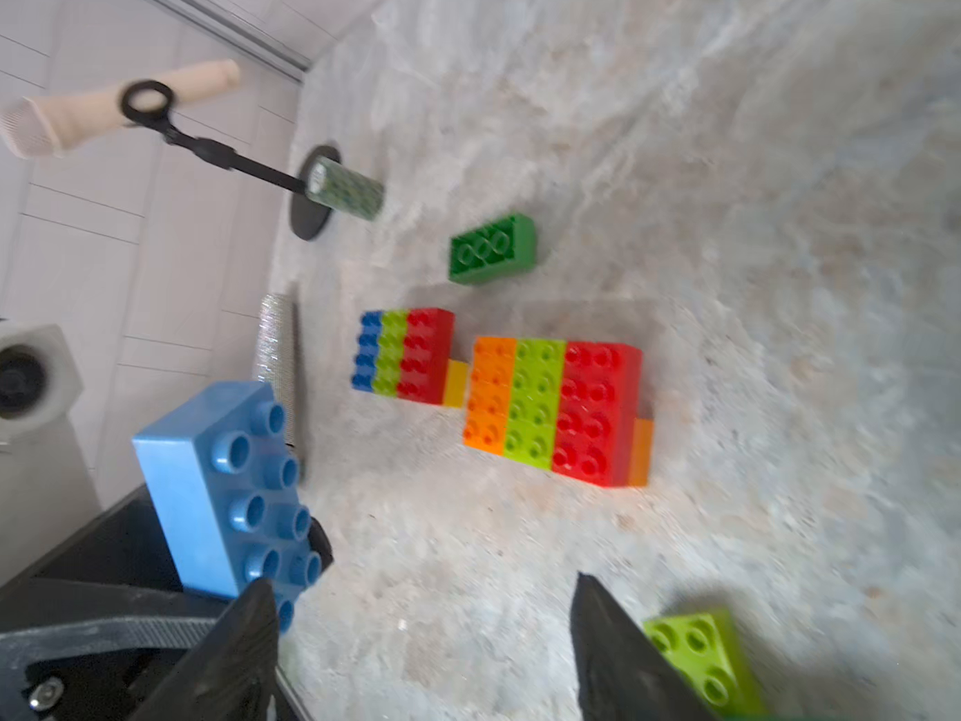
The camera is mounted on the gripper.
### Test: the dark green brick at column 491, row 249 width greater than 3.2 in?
No.

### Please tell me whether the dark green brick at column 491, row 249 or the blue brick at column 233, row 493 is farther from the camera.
dark green brick

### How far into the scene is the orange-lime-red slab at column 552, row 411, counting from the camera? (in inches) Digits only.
9.9

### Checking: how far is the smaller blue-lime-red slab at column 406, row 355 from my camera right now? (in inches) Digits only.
14.1

